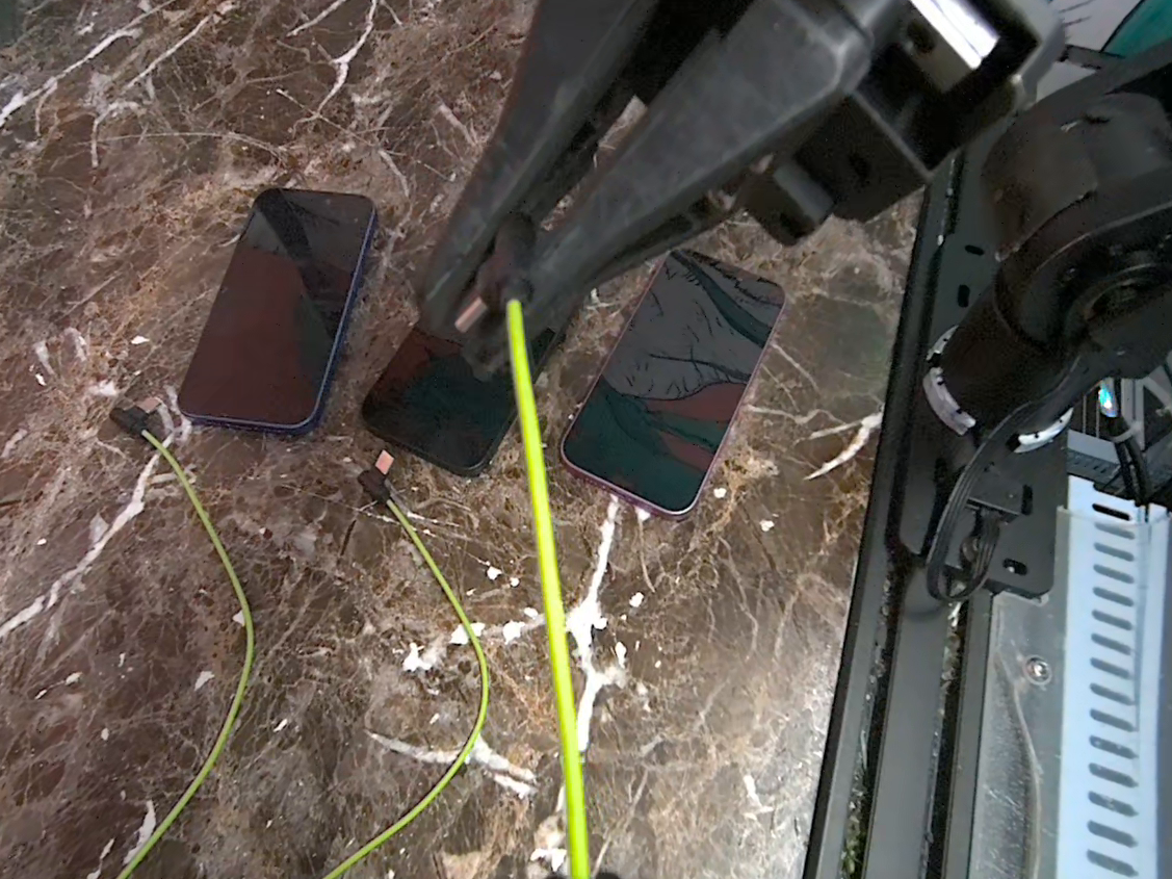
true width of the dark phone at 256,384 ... 7.3 cm
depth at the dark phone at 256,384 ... 35.2 cm
